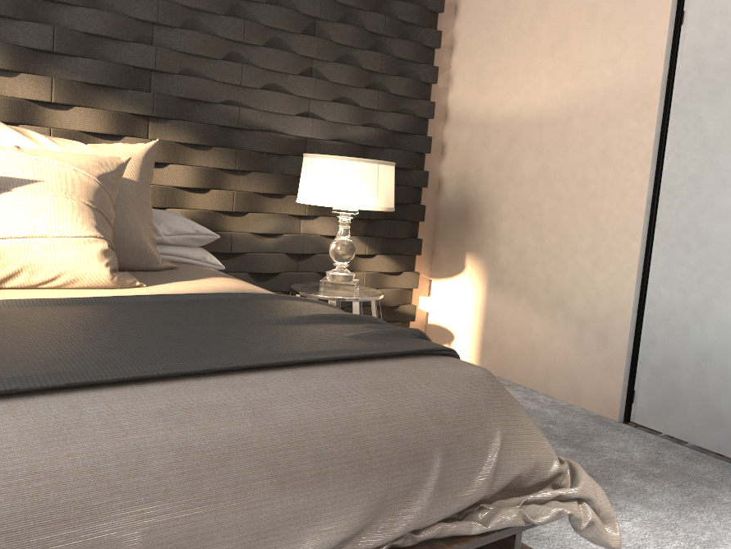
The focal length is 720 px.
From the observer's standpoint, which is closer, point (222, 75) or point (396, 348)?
point (396, 348)

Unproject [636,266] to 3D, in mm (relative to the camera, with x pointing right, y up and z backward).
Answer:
(1246, 36, -3216)

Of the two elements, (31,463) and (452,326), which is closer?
(31,463)

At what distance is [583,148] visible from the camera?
3.47 m

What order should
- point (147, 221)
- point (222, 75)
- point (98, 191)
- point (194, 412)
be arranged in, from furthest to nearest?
1. point (222, 75)
2. point (147, 221)
3. point (98, 191)
4. point (194, 412)

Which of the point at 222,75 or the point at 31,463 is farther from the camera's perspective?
the point at 222,75

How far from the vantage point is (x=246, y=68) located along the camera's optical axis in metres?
3.47

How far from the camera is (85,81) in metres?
3.10

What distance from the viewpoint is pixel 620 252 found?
329cm

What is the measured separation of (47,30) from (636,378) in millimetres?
2913

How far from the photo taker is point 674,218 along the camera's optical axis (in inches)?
122

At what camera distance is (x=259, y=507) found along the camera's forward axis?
1.29 metres

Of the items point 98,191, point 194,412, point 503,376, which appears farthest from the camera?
point 503,376

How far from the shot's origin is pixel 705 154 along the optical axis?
2.99 meters

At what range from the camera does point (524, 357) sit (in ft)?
12.5

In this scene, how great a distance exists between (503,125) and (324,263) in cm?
124

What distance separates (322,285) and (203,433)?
214 cm

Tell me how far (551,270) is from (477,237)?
58 cm

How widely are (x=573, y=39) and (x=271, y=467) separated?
2.92m

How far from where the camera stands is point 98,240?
2.17 metres

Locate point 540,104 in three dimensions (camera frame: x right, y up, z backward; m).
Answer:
(0.91, 0.89, -3.69)

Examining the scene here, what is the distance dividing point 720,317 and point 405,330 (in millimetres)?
1693

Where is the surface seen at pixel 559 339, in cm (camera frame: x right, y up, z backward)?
(99, -33, -360)
